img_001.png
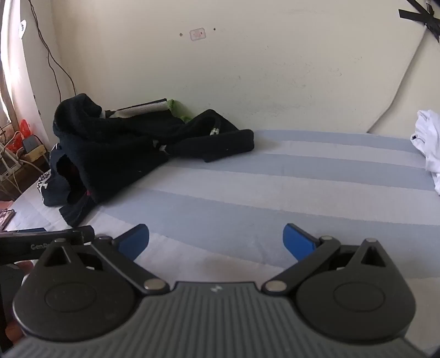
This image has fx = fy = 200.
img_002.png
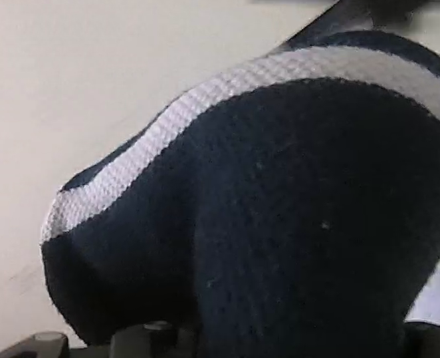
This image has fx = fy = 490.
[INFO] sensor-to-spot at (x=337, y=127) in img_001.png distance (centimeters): 23
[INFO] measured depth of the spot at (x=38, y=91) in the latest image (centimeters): 44
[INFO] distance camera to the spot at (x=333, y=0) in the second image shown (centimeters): 29
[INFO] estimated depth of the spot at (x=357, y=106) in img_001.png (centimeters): 20
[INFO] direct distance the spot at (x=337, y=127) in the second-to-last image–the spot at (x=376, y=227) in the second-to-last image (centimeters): 14
